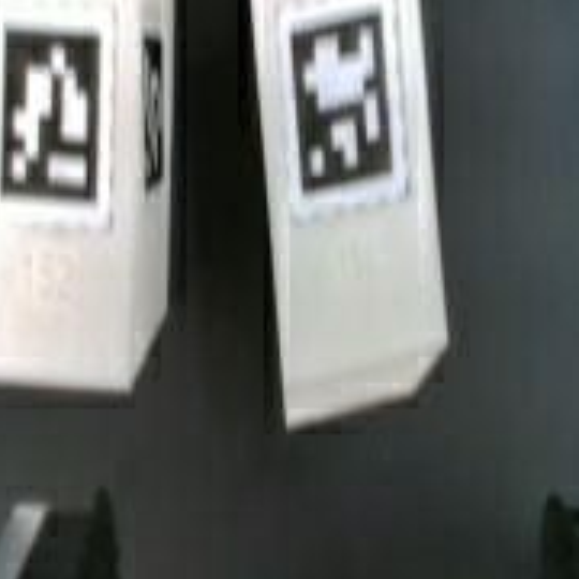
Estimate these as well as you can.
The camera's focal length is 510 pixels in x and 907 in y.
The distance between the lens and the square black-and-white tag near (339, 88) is 10.8 centimeters.
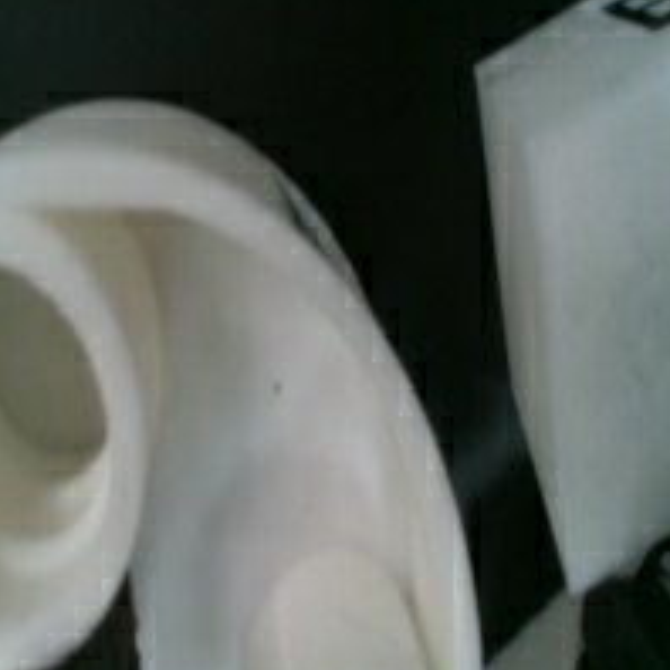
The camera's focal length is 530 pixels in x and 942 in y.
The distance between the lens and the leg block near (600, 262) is 6.3 centimeters.
